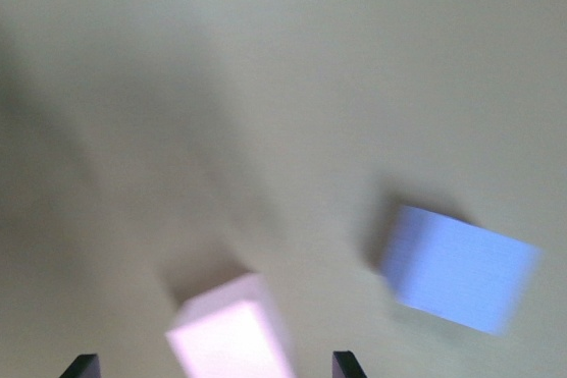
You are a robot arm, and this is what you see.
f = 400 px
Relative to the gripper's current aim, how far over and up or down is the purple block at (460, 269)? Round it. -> 0.14 m to the right and 0.02 m up in the end effector's frame.
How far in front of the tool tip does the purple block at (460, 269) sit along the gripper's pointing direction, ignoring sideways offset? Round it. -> Around 0.07 m to go.
